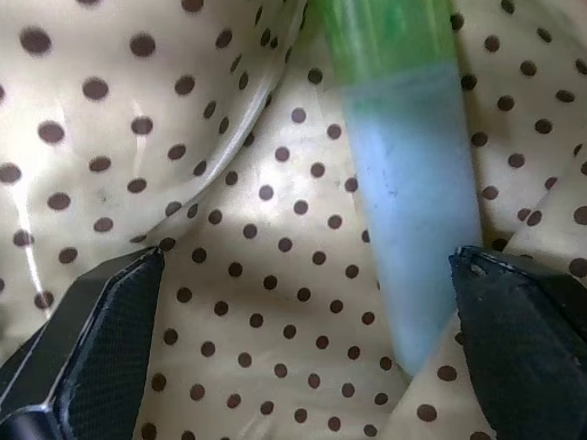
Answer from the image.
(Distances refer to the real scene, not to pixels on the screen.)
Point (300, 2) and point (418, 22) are 25mm apart.
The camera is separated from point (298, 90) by 105mm.
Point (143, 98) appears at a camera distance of 78mm.
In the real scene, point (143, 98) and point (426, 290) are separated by 72mm, point to point.
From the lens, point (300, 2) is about 95mm away.
